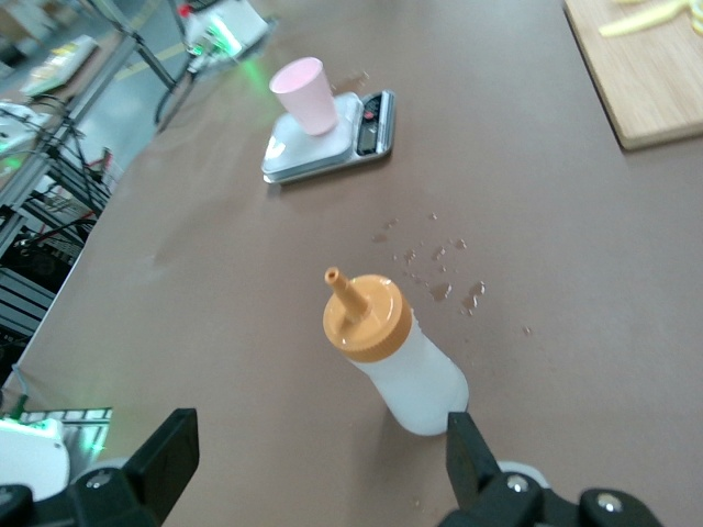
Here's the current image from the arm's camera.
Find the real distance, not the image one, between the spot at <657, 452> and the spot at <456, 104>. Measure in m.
Approx. 0.473 metres.

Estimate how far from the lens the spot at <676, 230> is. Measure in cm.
Approx. 37.4 centimetres.

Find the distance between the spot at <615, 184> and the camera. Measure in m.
Approx. 0.423 metres.

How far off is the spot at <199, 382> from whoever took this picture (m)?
Approx. 0.497 metres.

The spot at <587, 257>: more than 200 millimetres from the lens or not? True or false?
True.

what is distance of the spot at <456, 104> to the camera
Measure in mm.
Approx. 596 millimetres.

